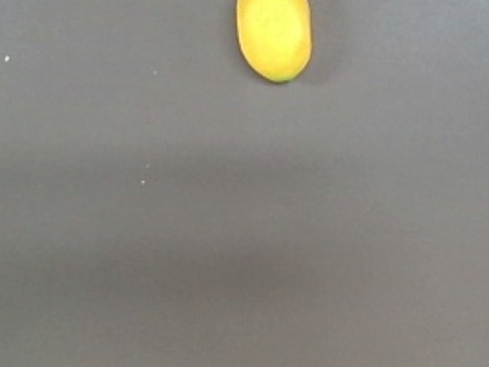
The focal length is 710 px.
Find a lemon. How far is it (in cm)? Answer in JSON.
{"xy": [272, 10], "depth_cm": 55.6}
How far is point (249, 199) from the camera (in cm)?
63.4
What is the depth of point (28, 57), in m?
0.62
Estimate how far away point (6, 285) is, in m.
0.66
